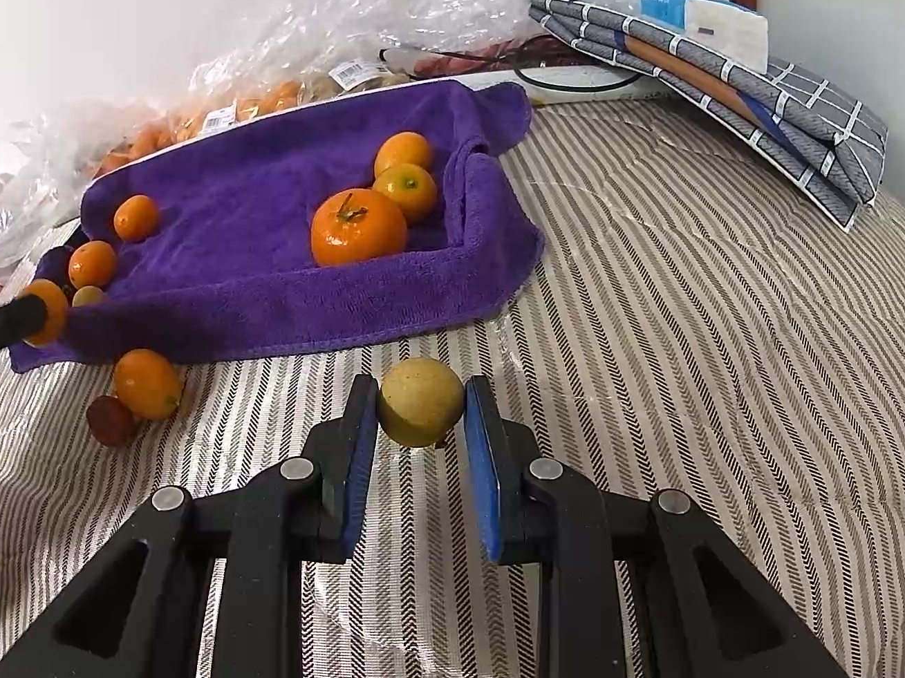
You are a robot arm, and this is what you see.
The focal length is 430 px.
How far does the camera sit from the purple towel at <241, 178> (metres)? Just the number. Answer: 0.321
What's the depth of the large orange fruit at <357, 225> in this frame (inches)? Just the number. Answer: 6.8
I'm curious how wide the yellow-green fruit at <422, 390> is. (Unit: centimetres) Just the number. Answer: 2.3
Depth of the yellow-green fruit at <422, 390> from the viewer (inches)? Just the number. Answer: 4.3
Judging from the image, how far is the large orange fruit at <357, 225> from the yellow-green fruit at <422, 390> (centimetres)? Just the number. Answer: 8.5
